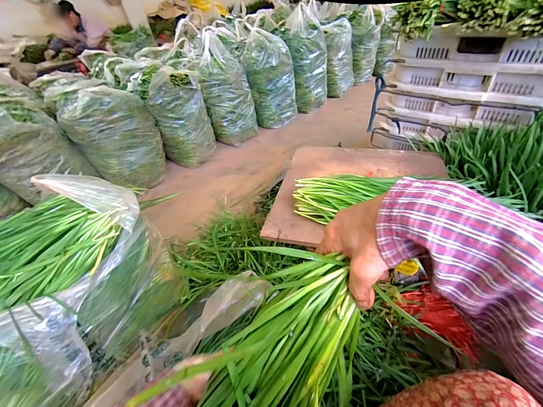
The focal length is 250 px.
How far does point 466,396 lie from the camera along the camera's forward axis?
0.30m

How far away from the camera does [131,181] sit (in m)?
1.28

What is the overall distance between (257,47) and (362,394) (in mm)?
1641

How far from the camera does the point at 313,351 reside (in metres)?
0.25

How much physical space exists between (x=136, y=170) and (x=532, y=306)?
1417mm

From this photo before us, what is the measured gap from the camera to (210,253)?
821mm

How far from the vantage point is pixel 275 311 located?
0.24 m

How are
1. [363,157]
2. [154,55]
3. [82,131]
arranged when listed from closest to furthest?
[363,157] < [82,131] < [154,55]

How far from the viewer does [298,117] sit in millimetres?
1823

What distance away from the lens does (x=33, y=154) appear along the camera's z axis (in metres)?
1.01

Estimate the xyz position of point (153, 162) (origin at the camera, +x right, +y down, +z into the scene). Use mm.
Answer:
(-615, -214, 1317)

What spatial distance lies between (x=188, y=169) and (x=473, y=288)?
149.7 cm

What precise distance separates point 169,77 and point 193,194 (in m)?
0.56

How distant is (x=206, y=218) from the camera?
3.872ft

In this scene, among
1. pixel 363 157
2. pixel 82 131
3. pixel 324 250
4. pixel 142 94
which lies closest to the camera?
pixel 324 250

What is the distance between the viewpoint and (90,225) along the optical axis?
477mm

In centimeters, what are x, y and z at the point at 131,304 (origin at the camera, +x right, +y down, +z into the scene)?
(-32.9, 23.8, 59.2)

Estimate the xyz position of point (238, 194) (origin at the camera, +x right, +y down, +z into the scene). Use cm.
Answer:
(-16.8, -4.8, 128.6)

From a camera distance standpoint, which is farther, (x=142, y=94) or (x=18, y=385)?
(x=142, y=94)

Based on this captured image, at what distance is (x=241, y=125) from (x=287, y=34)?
0.68 m

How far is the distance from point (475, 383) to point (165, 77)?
1.40 metres

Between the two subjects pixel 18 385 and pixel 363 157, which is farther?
pixel 363 157

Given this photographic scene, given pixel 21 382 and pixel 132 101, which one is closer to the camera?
pixel 21 382
